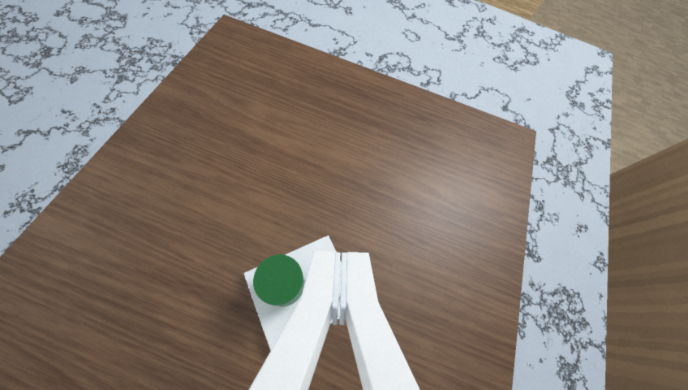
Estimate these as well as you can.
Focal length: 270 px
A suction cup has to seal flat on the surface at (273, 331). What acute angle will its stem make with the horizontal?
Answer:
90°.
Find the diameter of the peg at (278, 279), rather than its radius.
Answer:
3 cm.
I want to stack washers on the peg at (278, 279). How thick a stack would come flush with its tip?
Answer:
5 cm.
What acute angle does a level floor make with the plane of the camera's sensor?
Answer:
24°.
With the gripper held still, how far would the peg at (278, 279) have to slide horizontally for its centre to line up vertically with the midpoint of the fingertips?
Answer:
3 cm.
